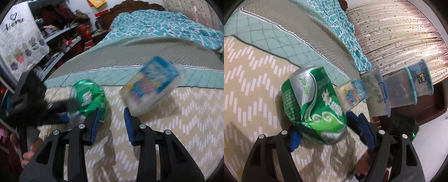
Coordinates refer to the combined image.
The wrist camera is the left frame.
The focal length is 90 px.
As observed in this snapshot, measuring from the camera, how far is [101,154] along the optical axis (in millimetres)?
120

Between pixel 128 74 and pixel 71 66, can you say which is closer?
pixel 128 74

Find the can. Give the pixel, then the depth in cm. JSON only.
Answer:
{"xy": [89, 98], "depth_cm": 14.9}

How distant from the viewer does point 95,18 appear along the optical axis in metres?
1.612

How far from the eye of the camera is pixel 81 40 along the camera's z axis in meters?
1.747

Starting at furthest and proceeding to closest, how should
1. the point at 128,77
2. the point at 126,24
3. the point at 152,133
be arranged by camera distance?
the point at 126,24
the point at 128,77
the point at 152,133

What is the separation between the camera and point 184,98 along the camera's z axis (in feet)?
0.419

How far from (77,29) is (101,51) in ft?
5.800

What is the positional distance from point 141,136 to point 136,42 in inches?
17.27

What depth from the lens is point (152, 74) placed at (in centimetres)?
11.8

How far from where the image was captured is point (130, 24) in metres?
1.005

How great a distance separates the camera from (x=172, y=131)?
10.4 cm

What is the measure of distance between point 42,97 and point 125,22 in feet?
5.954

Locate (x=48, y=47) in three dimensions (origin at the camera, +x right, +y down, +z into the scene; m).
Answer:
(-0.906, -0.608, 0.854)

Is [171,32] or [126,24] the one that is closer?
[171,32]

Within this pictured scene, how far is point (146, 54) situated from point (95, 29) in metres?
2.250

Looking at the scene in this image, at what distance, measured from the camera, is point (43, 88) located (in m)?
0.166

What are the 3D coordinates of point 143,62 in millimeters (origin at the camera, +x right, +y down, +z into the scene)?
(100, -89, 255)
